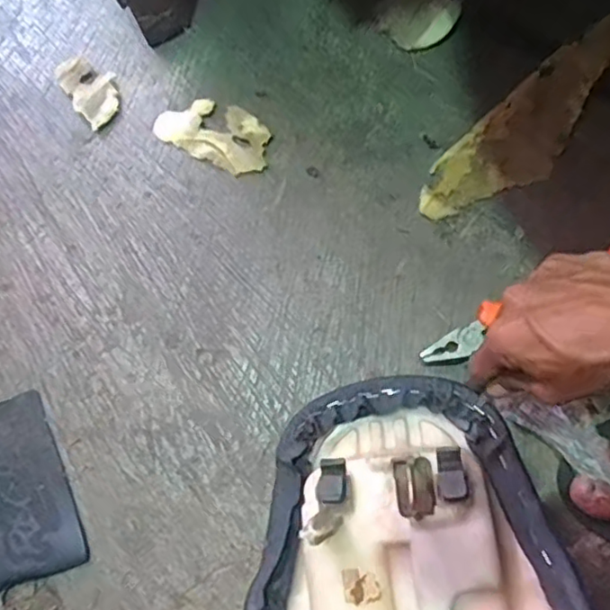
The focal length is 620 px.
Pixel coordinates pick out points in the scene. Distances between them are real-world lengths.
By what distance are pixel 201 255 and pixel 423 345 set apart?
0.216 m

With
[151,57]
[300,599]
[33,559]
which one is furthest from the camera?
[151,57]

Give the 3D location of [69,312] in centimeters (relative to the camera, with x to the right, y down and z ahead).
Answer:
(-21.3, 0.7, 56.1)

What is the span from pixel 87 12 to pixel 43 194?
0.671 feet

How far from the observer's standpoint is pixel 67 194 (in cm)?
58.9

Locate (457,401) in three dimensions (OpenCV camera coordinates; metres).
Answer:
(0.116, 0.073, 0.468)

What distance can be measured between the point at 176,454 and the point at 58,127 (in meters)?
0.339

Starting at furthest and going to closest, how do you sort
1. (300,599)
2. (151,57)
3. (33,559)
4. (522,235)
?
1. (151,57)
2. (522,235)
3. (33,559)
4. (300,599)

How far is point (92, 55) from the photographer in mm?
627

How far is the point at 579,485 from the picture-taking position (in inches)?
19.13

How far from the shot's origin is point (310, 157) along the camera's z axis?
1.924 feet

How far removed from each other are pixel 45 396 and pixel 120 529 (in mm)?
133

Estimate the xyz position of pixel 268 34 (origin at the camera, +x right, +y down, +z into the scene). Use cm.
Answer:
(-3.6, -27.0, 61.8)

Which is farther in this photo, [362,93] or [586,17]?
[586,17]

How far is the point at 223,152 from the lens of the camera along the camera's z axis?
58.5 centimetres

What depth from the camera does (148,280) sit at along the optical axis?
1.858 feet

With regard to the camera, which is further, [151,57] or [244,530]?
[151,57]

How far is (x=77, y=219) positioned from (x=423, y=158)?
33.0cm

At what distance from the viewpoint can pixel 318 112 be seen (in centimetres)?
59.8

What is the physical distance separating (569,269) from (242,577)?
347 mm

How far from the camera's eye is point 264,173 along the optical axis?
1.925 feet

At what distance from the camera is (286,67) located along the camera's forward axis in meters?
0.610
